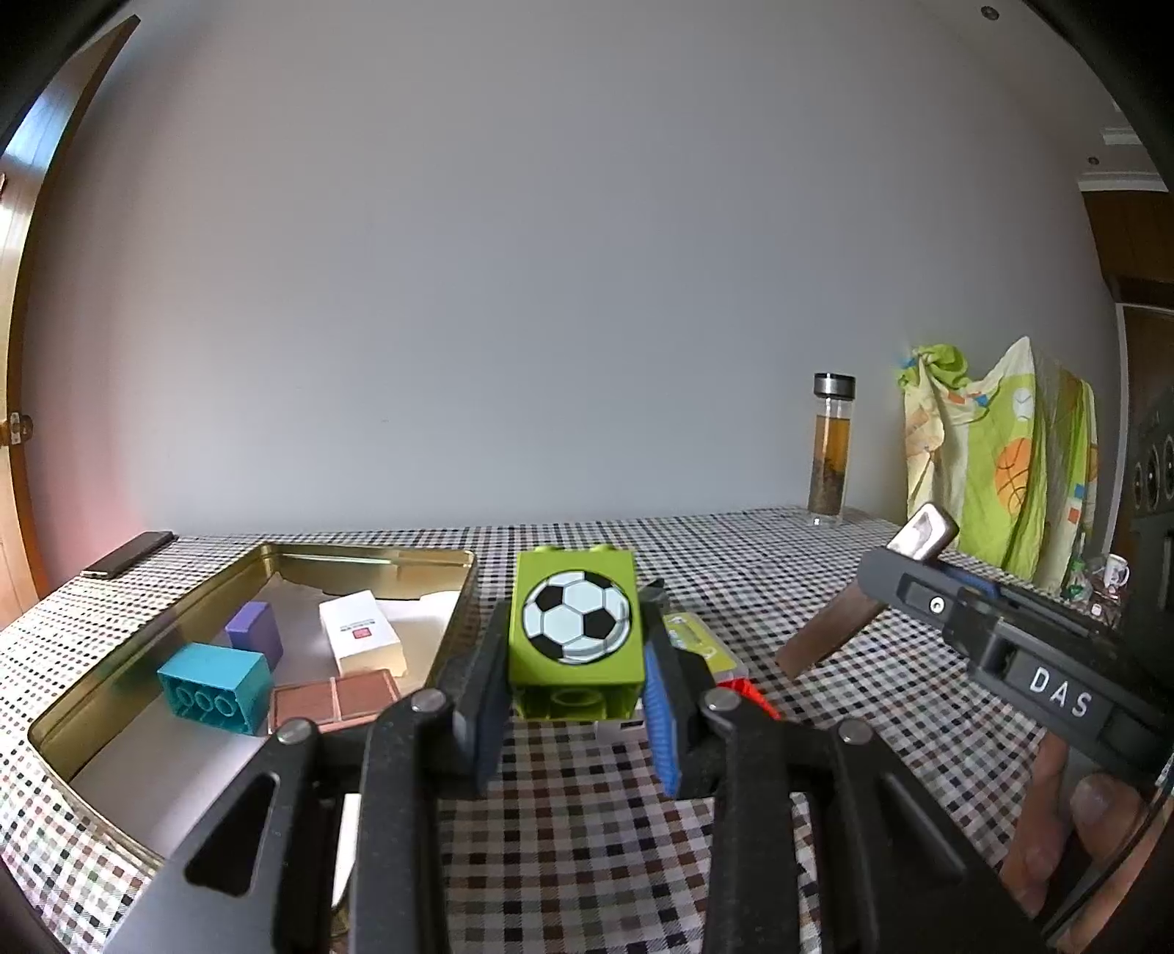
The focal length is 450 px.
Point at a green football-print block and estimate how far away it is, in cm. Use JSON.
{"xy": [577, 634], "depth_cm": 10.0}
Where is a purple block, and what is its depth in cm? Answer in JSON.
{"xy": [250, 630], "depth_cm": 20.4}
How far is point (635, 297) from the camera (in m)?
0.539
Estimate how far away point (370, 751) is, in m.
0.060
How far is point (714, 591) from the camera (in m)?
0.376
